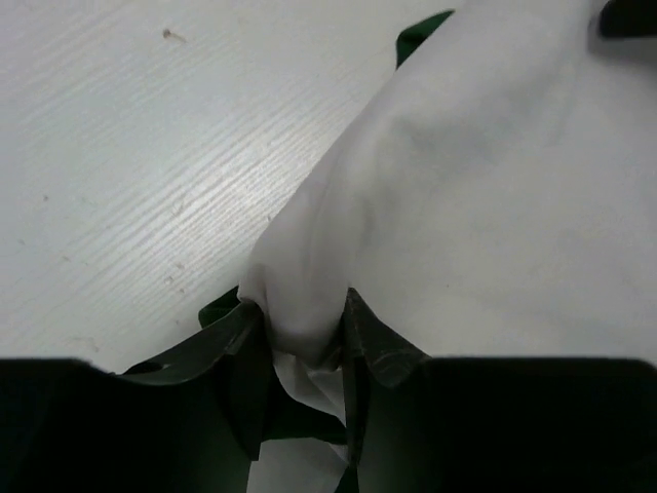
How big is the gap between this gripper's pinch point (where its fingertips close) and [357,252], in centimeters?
3.7

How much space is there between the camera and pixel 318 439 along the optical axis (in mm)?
178

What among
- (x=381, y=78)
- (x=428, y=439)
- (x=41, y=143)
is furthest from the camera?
(x=381, y=78)

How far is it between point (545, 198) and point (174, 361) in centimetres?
18.9

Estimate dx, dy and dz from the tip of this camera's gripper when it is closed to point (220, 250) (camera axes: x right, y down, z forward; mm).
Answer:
(-40, -17, 32)

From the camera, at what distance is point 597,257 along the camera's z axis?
0.200 m

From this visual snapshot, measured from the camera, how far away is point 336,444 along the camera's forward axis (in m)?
0.181

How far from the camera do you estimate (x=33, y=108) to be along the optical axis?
0.551ft

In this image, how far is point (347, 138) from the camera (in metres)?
0.180

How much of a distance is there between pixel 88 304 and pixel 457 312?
0.542 feet

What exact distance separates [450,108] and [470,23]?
0.145 ft

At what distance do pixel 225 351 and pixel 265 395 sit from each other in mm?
41

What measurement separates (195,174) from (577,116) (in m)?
0.189

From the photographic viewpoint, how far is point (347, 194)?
166 mm

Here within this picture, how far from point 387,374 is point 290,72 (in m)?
0.158

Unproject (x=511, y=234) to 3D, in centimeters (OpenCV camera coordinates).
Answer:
(9.2, -0.8, 19.4)

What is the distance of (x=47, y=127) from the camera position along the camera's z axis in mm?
169

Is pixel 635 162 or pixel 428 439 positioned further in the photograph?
pixel 635 162

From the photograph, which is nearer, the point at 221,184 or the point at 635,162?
the point at 221,184

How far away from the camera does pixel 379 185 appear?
174mm

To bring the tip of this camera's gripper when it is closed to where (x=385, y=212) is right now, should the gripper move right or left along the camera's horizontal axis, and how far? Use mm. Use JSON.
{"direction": "right", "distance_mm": 34}

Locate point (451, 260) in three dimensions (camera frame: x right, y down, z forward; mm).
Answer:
(61, 5, 190)

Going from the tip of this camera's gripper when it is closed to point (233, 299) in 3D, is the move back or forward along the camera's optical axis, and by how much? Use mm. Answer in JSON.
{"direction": "forward", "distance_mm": 29}

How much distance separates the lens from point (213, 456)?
0.233 feet

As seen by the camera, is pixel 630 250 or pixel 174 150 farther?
pixel 630 250

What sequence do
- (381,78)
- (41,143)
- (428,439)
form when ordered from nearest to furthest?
(428,439)
(41,143)
(381,78)

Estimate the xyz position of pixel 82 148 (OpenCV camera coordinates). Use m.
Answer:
(-0.102, -0.044, 0.171)
